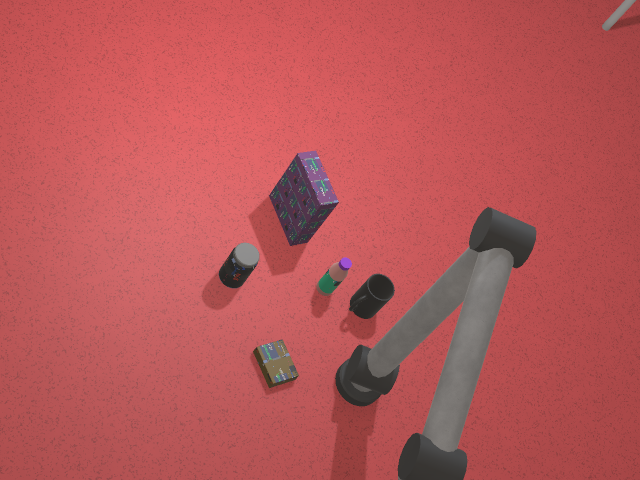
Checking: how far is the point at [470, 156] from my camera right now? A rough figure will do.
About 325 cm.

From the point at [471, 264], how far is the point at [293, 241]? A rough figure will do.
About 70 cm.

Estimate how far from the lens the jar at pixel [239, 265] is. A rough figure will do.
About 262 cm.

